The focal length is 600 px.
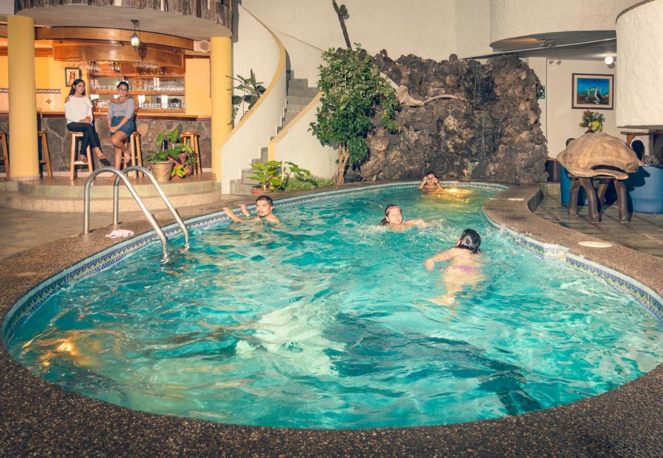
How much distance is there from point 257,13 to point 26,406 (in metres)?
16.4

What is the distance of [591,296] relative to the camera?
588cm

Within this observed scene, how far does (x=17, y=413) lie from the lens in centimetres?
295

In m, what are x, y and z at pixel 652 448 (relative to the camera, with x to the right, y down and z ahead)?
(1.38, 0.94, 2.57)

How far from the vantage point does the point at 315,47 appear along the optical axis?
17672 millimetres

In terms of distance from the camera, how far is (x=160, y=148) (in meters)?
13.6

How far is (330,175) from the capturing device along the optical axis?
15500 millimetres

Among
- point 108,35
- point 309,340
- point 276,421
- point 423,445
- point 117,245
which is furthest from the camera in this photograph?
point 108,35

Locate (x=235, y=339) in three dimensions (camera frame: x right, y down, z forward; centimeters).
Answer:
(-80, 92, 502)

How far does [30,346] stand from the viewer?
4.68m

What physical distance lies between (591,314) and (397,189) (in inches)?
388

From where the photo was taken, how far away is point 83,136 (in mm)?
12039

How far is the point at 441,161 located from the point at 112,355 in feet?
47.0

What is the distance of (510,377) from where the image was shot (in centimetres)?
430

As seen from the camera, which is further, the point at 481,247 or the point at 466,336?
the point at 481,247

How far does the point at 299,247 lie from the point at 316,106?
22.9 feet

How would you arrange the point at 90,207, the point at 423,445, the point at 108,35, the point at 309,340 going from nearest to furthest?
the point at 423,445 < the point at 309,340 < the point at 90,207 < the point at 108,35

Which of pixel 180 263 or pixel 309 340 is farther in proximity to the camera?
pixel 180 263

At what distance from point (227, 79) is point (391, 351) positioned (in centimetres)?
1004

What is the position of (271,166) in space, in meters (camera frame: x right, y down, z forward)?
(-1.29, -1.33, 12.84)

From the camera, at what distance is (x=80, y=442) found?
105 inches

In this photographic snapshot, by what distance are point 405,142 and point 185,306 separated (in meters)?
12.2

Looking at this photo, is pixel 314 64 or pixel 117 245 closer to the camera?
pixel 117 245
